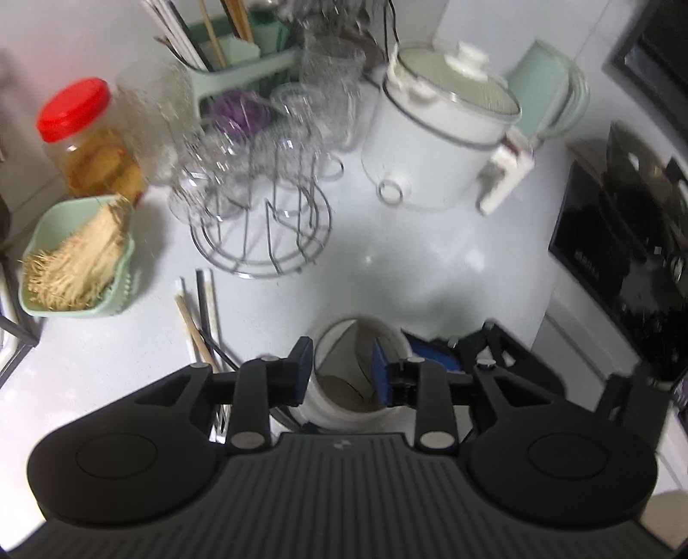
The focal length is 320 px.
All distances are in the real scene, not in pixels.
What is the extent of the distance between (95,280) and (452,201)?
44.8 cm

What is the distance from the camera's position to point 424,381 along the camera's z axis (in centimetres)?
8.9

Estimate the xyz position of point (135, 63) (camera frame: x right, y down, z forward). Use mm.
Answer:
(-257, -256, 274)

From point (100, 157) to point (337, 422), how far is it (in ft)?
1.12

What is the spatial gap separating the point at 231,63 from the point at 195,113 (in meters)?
0.08

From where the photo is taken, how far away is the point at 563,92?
0.45 m

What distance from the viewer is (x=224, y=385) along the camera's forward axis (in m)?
0.09

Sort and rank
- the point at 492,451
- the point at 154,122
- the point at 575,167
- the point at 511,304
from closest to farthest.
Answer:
the point at 492,451
the point at 154,122
the point at 511,304
the point at 575,167

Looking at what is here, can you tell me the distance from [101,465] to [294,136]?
1.113ft

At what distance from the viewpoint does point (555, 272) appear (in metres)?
0.45

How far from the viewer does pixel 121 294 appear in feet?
0.86

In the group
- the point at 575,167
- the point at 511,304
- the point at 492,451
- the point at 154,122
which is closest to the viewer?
the point at 492,451

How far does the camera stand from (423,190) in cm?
39.8

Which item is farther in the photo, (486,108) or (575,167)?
(575,167)

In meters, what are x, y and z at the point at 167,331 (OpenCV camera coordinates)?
(-0.177, 0.061, 0.286)

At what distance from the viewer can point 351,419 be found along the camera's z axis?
174 millimetres

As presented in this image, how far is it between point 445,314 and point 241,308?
230 mm

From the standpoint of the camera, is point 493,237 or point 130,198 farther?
point 493,237

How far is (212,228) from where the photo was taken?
0.35 meters

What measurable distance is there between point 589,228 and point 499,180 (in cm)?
31.7

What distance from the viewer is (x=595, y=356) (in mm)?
414

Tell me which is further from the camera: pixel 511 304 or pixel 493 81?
pixel 511 304

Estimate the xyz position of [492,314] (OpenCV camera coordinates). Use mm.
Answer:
(192, 56, 378)
